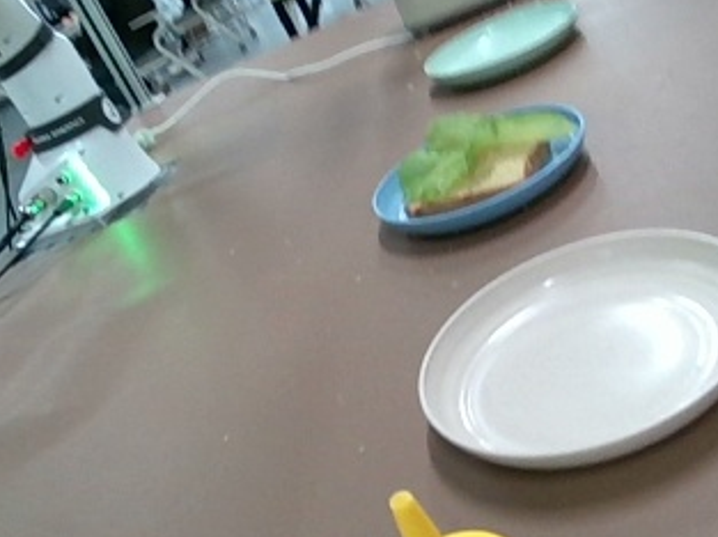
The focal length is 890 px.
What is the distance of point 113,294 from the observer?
967 millimetres

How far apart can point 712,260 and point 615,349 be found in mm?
78

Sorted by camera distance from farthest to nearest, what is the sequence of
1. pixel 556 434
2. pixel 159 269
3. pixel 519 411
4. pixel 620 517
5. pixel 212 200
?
1. pixel 212 200
2. pixel 159 269
3. pixel 519 411
4. pixel 556 434
5. pixel 620 517

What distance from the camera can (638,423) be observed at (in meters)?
0.432

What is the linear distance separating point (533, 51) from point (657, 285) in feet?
1.841

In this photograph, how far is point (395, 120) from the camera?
107.7 centimetres

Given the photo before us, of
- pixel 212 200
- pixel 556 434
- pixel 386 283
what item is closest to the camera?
pixel 556 434

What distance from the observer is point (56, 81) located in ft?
4.052

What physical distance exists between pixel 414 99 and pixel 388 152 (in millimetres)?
156

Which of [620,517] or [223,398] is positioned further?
[223,398]

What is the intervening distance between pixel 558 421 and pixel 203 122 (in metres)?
1.179

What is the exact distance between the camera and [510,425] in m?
0.477

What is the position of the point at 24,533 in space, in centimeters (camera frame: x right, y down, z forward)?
(-23.0, 18.3, 62.0)

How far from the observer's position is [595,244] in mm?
566

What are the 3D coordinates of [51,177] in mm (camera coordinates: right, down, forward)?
(-427, -126, 1265)

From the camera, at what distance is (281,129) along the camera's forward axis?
49.91 inches

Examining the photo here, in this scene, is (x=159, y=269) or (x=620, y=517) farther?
(x=159, y=269)

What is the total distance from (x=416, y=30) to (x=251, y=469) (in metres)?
0.985

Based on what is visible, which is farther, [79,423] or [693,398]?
[79,423]

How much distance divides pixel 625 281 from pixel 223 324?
1.207 feet

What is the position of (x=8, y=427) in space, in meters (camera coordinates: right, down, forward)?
(-0.305, 0.139, 0.786)

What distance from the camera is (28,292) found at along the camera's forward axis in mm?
1108

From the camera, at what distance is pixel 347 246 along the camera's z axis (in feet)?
2.641
